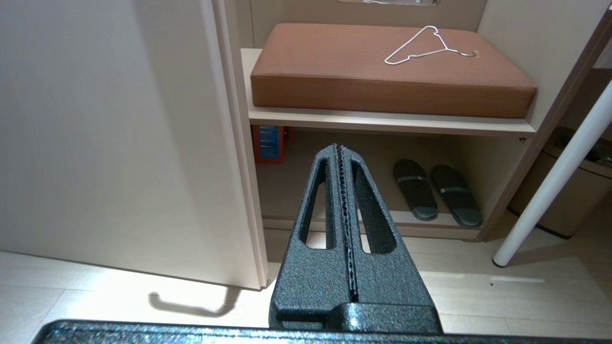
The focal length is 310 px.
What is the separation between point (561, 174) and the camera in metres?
0.68

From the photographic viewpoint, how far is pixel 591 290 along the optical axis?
0.85 m

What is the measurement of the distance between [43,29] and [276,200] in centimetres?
73.1

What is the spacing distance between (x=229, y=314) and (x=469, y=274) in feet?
2.27

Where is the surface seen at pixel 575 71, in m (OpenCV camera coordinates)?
(0.551, -0.201, 0.615)

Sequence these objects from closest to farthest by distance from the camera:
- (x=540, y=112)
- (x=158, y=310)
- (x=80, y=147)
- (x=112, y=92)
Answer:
1. (x=112, y=92)
2. (x=80, y=147)
3. (x=540, y=112)
4. (x=158, y=310)

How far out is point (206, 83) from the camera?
47.7cm

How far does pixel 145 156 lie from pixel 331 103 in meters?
0.43

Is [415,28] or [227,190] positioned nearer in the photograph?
[227,190]

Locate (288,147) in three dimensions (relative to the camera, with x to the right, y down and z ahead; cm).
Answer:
(-6.6, -9.5, 124.6)

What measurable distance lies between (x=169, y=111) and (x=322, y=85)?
0.36m

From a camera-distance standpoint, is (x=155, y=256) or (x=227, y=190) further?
(x=155, y=256)

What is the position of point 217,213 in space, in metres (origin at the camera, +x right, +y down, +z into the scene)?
(-0.188, 0.091, 0.671)

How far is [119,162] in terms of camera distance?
24.34 inches

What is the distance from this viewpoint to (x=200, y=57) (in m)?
0.45

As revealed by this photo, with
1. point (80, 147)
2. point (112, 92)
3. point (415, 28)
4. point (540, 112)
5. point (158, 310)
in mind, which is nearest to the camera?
point (112, 92)

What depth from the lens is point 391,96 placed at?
74.1 cm

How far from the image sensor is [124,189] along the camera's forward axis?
2.200 ft

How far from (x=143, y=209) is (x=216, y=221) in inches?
6.83

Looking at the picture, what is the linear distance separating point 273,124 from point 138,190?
0.33m

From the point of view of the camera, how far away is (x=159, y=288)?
863mm

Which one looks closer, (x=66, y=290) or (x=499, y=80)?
(x=499, y=80)

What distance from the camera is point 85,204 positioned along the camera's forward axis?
2.385 feet
